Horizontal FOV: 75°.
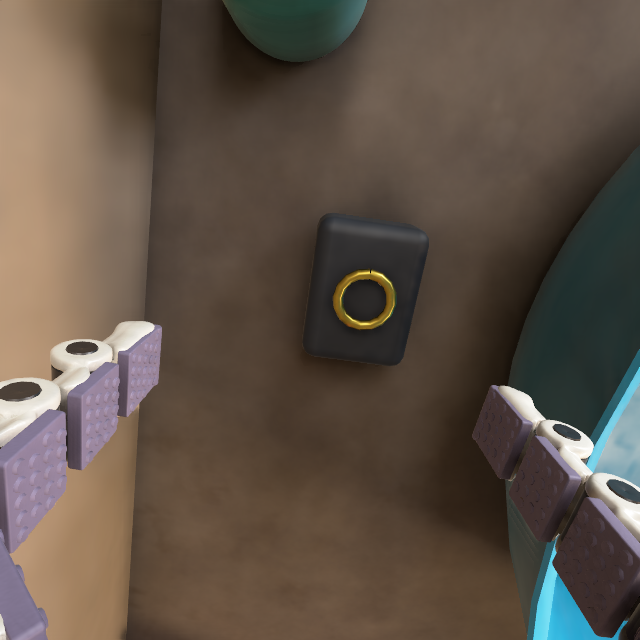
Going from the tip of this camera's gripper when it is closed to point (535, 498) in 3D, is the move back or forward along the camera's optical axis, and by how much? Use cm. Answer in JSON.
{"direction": "back", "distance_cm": 3.5}

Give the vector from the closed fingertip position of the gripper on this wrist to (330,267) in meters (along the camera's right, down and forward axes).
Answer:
(0.005, -0.057, 0.121)

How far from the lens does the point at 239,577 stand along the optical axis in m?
0.42

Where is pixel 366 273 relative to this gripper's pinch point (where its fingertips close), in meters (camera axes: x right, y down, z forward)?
(0.028, -0.052, 0.117)

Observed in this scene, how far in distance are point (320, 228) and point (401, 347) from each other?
0.327 ft

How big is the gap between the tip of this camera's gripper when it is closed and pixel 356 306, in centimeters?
13.6

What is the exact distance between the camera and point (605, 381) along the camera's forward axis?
16.6 cm

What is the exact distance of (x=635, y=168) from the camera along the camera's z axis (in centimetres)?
23.7

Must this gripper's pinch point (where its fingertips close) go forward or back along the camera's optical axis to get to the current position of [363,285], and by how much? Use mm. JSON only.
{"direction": "forward", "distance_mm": 125}

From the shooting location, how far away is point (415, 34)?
0.26 metres

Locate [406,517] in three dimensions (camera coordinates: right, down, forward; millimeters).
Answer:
(82, 188, 394)

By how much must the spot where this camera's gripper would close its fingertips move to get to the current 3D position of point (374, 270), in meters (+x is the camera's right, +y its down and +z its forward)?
(0.034, -0.054, 0.119)

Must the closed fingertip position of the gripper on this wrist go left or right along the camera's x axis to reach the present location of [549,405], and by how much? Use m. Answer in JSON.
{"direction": "right", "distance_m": 0.116}

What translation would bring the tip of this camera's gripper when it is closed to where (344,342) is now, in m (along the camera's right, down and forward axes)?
(0.015, -0.007, 0.139)

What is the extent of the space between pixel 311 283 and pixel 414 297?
70 millimetres

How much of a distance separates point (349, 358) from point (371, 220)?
0.10m

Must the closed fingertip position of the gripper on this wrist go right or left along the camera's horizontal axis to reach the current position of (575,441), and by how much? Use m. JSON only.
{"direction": "right", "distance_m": 0.072}

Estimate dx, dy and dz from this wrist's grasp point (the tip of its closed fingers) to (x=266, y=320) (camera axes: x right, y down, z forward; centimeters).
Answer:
(-4.4, -2.2, 17.9)

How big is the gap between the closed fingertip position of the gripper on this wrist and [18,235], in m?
0.14

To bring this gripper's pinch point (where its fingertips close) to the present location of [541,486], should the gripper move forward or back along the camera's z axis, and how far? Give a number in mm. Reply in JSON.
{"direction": "back", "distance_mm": 36}
